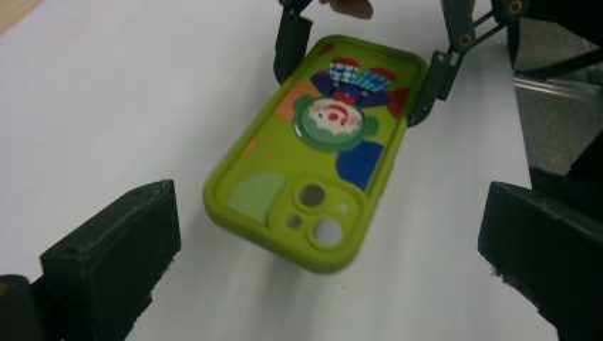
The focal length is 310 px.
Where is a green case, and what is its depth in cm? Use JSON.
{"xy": [296, 182], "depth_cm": 14.3}
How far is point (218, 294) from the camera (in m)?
0.189
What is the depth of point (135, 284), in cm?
6.7
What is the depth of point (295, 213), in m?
0.135
